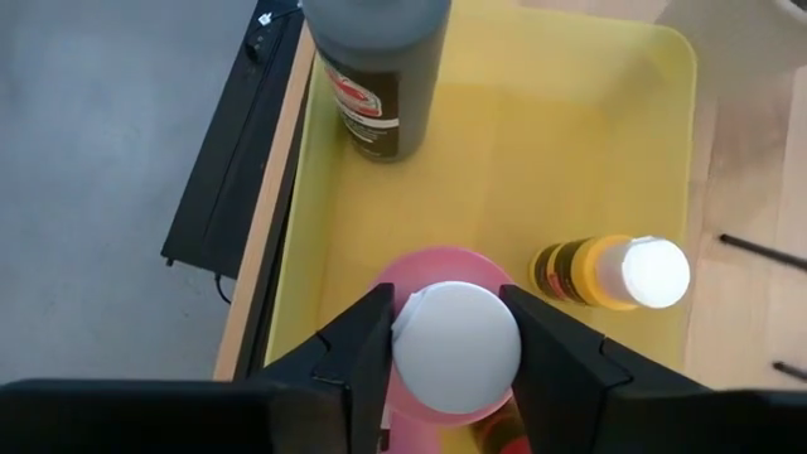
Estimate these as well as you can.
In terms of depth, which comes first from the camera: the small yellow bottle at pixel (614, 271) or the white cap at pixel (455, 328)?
the white cap
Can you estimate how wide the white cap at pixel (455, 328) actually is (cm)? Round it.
3 cm
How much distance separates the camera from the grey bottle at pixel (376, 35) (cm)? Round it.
12 cm
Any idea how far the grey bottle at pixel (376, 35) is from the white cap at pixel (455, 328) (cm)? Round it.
9 cm
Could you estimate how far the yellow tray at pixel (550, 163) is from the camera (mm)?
251 mm
